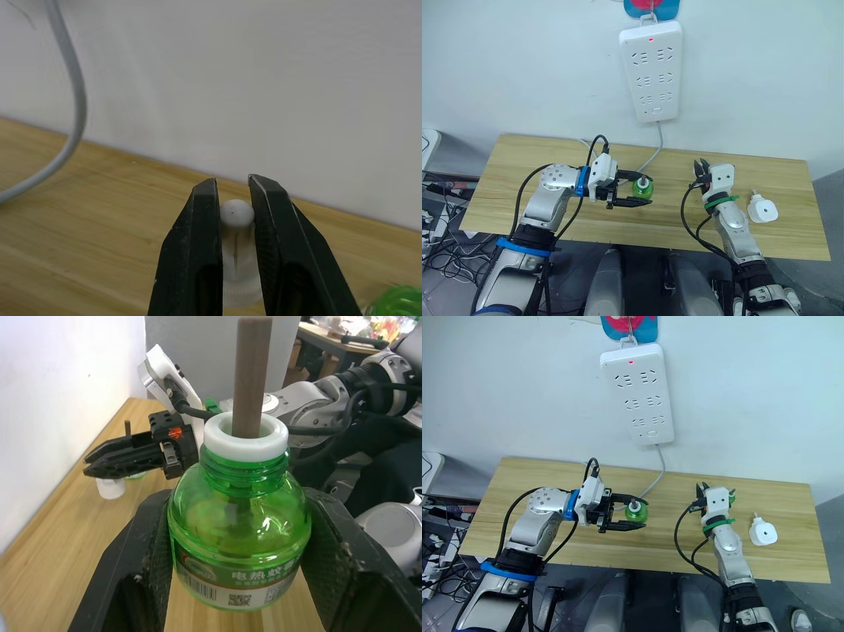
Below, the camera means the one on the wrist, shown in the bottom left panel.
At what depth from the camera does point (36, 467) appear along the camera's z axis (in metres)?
0.274

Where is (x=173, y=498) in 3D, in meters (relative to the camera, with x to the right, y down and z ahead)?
(-0.011, 0.007, 0.075)

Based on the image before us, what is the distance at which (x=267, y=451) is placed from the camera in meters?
0.061

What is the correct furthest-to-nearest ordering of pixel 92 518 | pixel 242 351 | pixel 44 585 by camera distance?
pixel 92 518 → pixel 44 585 → pixel 242 351

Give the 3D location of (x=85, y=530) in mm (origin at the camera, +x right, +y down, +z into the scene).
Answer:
(-133, 60, 276)

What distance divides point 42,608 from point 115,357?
40.8 cm

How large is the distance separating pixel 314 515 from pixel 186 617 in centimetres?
18.7

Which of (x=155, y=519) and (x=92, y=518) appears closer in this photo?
(x=155, y=519)

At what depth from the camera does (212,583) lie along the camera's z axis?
0.239ft

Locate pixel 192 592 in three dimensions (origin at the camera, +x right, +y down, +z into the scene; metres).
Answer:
(-0.005, 0.035, 0.078)

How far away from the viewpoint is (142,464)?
0.238 meters

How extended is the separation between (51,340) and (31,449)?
12.1 cm

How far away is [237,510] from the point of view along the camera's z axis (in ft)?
0.217

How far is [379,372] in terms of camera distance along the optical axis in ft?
0.801

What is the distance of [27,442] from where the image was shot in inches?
10.14

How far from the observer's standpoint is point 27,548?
0.823 feet

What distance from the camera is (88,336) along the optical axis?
1.176 feet

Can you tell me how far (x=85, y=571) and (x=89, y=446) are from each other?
213mm

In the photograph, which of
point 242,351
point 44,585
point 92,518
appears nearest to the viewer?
point 242,351

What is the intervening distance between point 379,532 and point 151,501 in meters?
0.324

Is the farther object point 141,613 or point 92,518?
point 92,518

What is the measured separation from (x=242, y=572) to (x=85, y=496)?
29.5 cm
